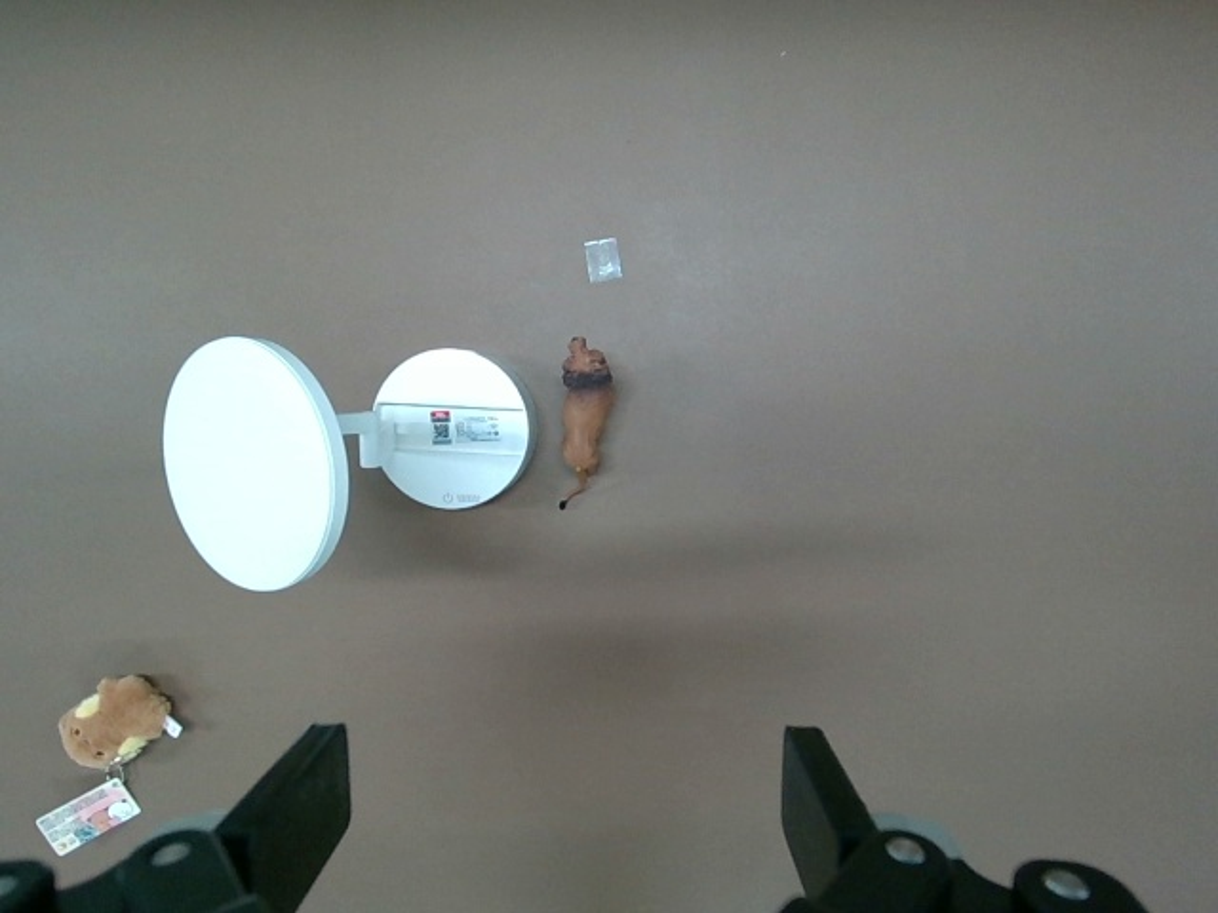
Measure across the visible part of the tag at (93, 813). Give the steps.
Real span ≈ 8.0 cm
Edge pixels: (48, 838), (130, 793)
Span in the image = √((130 - 48)² + (838 - 793)²) = 94 px
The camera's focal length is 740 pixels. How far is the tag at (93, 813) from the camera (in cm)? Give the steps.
Distance from the camera = focal length × real span / span in the image = 740 × 8.0 / 94 = 63.0 cm
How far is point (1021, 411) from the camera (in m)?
0.540
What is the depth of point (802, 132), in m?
0.530
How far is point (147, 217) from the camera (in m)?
0.572
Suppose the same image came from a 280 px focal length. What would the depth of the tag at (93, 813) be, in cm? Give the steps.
Distance from the camera = focal length × real span / span in the image = 280 × 8.0 / 94 = 23.8 cm
